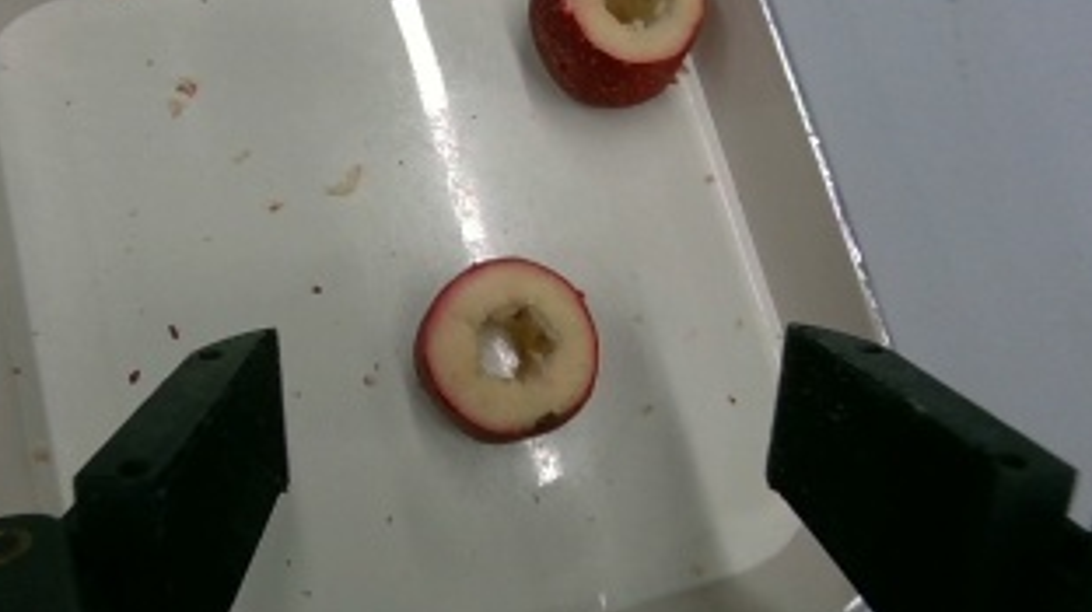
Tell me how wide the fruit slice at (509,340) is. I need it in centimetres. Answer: Approx. 2.7 cm
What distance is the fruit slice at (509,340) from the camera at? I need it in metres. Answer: Approx. 0.122 m
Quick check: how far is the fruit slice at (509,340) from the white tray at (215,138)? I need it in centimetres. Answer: Approx. 6.6 cm
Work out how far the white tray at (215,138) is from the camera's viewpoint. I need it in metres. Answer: Approx. 0.138 m
